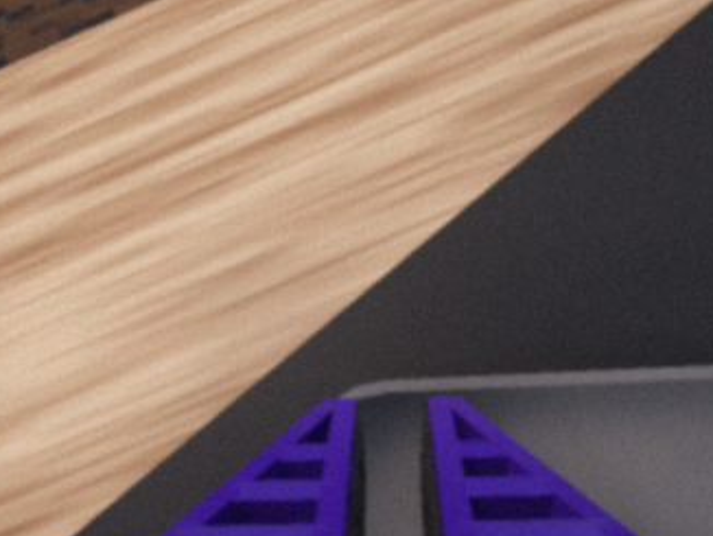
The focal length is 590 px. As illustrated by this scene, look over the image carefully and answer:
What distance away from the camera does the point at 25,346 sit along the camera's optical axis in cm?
15.3

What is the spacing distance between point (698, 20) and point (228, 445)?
0.153 m

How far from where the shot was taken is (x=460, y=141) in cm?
14.7

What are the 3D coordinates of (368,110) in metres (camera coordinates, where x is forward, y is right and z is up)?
(0.153, 0.003, 0.039)

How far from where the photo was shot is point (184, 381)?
144 mm

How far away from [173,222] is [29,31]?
112.5cm

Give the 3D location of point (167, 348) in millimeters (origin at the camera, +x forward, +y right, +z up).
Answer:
(147, -46, -20)

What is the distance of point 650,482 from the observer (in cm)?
12.0

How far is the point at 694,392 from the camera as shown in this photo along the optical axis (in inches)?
4.82

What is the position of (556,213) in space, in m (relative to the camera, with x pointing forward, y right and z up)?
(0.139, 0.047, 0.013)

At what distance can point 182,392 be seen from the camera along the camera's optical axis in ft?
0.472

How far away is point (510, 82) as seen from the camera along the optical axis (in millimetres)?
149

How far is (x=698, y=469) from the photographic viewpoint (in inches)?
4.68

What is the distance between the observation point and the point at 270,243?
149 mm
